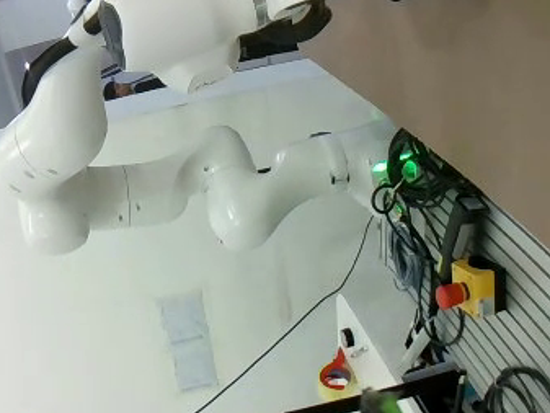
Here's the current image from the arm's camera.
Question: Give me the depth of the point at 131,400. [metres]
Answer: Looks like 2.649m.

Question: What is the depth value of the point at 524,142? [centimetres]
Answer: It's 53.8cm away.

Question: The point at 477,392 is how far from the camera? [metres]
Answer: The point at 477,392 sits about 1.035m away.

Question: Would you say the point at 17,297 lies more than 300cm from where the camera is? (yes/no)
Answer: no

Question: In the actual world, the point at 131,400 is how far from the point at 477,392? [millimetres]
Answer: About 2025mm apart.

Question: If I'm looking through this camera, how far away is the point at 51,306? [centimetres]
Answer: I'd say 228.6cm.

